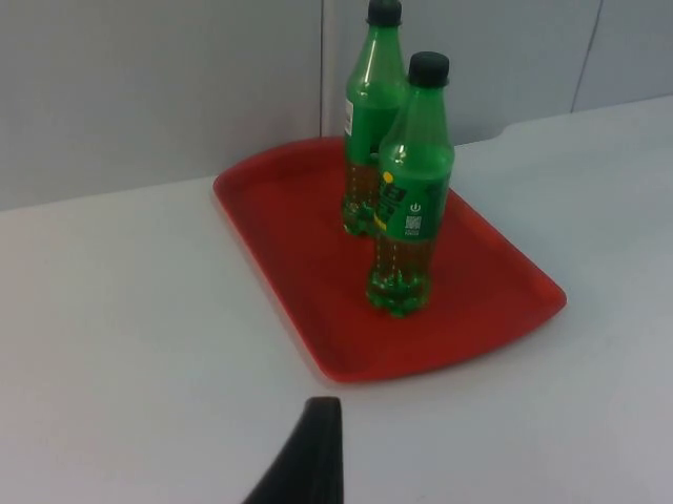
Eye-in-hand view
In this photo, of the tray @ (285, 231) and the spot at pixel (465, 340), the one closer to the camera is the spot at pixel (465, 340).
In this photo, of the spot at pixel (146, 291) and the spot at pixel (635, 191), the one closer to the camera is the spot at pixel (146, 291).
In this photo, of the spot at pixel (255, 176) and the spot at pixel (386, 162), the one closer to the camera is the spot at pixel (386, 162).
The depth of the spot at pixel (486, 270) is 66 centimeters.
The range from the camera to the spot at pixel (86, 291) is 61 centimeters.
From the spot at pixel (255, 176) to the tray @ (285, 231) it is 10 centimeters.
